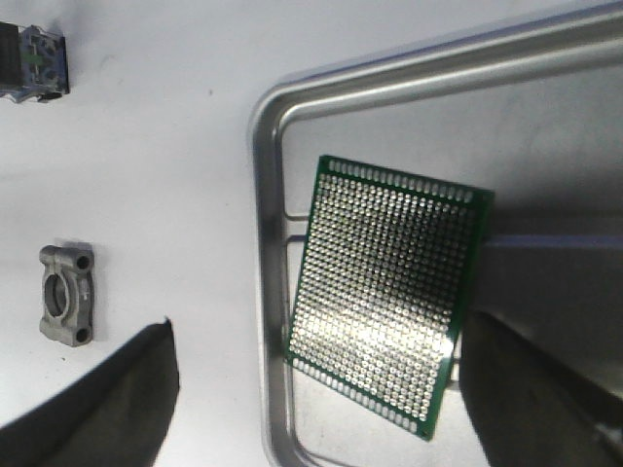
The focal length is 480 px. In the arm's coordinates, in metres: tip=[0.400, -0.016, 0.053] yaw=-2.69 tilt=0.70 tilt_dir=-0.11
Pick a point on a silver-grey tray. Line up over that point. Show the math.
Silver-grey tray: pixel (511, 112)
Going straight down, the gripper lands at: (401, 319)
Gap right in the picture ~ 0.034 m
Gap up in the picture ~ 0.060 m
Picture right, in the arm's axes = (cos(yaw), sin(yaw)) = (cos(-2.69), sin(-2.69)) = (-0.900, -0.436)
Picture up, in the arm's axes = (-sin(yaw), cos(yaw)) = (0.436, -0.900)
Move = gap right * picture right + gap up * picture up = 0.034 * (-0.900, -0.436) + 0.060 * (0.436, -0.900) = (-0.004, -0.069) m
New position = tip + move = (0.400, -0.016) + (-0.004, -0.069) = (0.396, -0.085) m
Length of the move = sqrt((-0.004)**2 + (-0.069)**2) = 0.069 m
Lined up before moving (within 0.02 m)? 0.069 >= 0.02, so no
